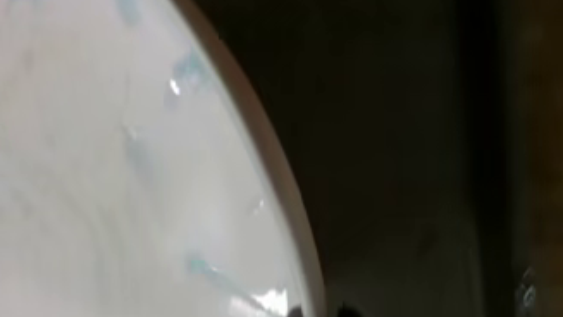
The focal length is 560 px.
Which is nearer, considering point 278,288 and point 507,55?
point 278,288

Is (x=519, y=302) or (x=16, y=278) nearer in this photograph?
(x=16, y=278)

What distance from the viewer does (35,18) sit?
0.129 m

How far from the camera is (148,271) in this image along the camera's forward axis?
135 millimetres

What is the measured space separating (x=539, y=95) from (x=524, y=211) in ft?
0.116

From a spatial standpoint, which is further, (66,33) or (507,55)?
(507,55)

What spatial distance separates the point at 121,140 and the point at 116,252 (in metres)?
0.027

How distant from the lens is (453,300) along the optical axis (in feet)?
0.583

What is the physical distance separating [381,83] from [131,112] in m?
0.078

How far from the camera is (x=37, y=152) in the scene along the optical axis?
13.8 centimetres

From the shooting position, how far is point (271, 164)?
0.124 meters

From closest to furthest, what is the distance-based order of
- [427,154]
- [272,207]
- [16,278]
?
[272,207] < [16,278] < [427,154]

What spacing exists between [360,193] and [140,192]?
7.5cm

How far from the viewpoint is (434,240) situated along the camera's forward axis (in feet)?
0.576

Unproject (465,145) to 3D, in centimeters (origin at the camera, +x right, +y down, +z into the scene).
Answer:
(5.7, -0.4, 16.7)

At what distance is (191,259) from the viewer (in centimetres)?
13.1

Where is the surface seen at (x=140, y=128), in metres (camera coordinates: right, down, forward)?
(-0.032, -0.007, 0.129)

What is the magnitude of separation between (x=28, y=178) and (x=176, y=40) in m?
0.052

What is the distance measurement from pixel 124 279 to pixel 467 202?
0.333 feet

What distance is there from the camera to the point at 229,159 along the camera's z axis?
0.125 meters

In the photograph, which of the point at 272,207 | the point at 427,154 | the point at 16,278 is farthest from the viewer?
the point at 427,154

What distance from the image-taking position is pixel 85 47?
0.419 feet

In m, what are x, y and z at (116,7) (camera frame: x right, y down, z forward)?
(-0.036, -0.033, 0.124)
